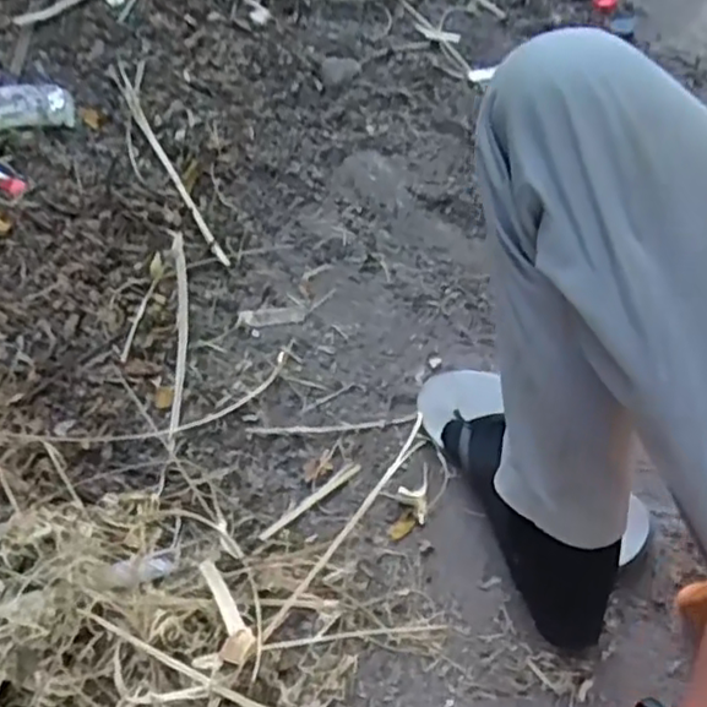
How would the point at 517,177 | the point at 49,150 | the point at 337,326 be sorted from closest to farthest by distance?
the point at 517,177, the point at 337,326, the point at 49,150

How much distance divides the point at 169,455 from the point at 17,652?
212 millimetres

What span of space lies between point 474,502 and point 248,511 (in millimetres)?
219

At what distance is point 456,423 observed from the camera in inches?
29.51

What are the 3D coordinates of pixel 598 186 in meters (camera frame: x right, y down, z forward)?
(0.132, -0.090, 0.417)

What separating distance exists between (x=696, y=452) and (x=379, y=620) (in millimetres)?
386

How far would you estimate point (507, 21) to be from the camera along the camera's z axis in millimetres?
1080

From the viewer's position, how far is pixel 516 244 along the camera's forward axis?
1.599 feet

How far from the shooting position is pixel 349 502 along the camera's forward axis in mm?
759

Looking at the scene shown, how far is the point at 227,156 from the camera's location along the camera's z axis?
965 millimetres

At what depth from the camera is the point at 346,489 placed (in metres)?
0.767

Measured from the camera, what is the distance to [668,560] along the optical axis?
68.7 centimetres

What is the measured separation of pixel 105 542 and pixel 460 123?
24.61 inches

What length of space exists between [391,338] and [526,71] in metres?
0.420

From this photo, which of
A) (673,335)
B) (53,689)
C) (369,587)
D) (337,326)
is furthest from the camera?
(337,326)

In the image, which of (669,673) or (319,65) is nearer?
(669,673)

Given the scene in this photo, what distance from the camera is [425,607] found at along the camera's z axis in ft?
2.313

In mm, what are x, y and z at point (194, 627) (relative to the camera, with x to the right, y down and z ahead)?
(-138, 240, 691)

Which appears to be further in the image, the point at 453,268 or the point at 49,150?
the point at 49,150

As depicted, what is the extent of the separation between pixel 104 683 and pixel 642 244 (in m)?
0.552

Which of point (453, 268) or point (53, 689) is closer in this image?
point (53, 689)

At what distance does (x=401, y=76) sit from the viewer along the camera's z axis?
3.377 feet

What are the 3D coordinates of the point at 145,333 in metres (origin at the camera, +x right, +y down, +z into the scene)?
(-0.217, -0.019, 0.856)
